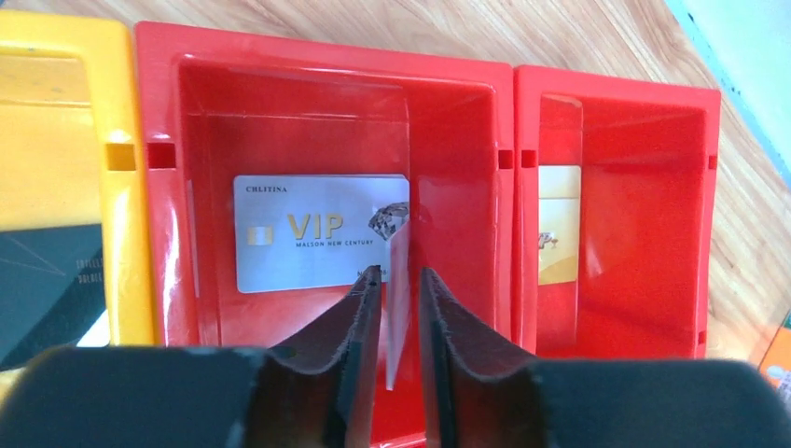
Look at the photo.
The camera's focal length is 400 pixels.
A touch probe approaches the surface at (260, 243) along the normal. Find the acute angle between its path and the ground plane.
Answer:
89 degrees
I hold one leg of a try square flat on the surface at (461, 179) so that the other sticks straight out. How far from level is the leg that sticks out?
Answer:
1 degree
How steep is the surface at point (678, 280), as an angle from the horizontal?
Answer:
88 degrees
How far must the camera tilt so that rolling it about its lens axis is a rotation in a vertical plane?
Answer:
68 degrees
